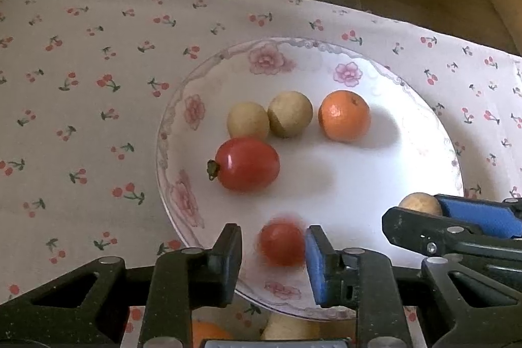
- If a robot asked for the rightmost of the orange near 344,116 and the small red tomato near 246,164 picked the orange near 344,116, did it make a mistake?
- no
- If this photo were printed on thin paper and held up to a light, would the small red tomato near 246,164 look to the right or left of the orange near 344,116 when seen from the back?
- right
